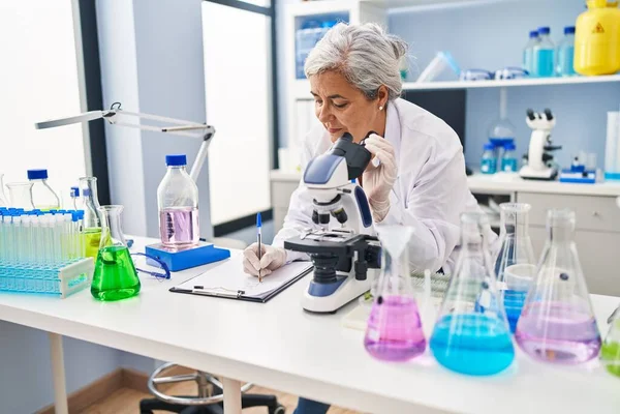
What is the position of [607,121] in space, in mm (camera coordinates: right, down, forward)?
(1473, -423, 2814)

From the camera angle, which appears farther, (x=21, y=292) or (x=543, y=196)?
(x=543, y=196)

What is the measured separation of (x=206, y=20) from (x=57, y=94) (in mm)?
1132

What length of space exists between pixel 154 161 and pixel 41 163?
42 centimetres

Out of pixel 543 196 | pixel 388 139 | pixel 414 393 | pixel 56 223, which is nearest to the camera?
pixel 414 393

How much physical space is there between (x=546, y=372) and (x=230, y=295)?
648mm

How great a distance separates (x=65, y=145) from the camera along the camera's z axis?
2.22m

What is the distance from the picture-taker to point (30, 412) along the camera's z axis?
2.00 metres

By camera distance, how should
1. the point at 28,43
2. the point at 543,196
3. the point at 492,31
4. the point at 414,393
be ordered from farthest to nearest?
1. the point at 492,31
2. the point at 543,196
3. the point at 28,43
4. the point at 414,393

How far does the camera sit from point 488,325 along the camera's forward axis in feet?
2.82

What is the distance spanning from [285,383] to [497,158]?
7.89 ft

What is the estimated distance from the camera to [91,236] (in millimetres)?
1430

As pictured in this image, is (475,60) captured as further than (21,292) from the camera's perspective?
Yes

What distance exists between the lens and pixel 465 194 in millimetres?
1571

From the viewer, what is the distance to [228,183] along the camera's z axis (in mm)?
3350

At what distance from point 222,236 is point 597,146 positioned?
80.4 inches

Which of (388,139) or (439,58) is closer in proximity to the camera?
(388,139)

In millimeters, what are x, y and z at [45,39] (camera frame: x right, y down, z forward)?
(-984, -622, 2115)

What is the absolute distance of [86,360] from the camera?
2.21m

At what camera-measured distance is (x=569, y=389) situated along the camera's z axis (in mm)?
817

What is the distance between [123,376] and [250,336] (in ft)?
5.24

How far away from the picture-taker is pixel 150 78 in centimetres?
230

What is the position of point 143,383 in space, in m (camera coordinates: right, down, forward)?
(-0.69, 0.73, 2.36)
